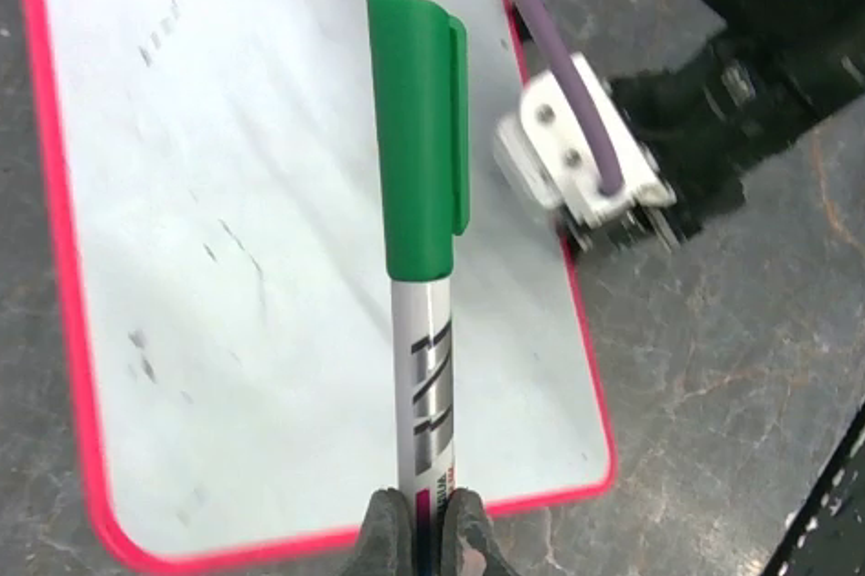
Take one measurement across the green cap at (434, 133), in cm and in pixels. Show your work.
Real span: about 1.4 cm
Edges: (376, 138), (466, 131)
Apparent span = sqrt((466 - 376)^2 + (138 - 131)^2) = 90 px
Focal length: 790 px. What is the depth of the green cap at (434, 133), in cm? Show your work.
Distance = focal length * real span / apparent span = 790 * 1.4 / 90 = 12.3 cm
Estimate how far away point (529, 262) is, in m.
0.47
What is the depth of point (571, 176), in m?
0.29
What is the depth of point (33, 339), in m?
0.47
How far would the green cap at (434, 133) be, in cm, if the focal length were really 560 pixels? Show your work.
Distance = focal length * real span / apparent span = 560 * 1.4 / 90 = 8.7 cm
